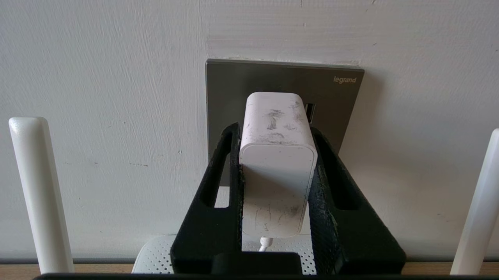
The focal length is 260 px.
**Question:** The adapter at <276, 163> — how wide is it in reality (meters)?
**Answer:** 0.030 m

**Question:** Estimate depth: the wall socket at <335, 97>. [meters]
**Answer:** 0.148 m

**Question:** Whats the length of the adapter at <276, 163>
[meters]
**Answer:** 0.072 m

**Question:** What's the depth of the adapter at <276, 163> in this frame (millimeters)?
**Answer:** 100 mm

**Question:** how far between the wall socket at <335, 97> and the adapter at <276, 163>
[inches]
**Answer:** 2.8 in

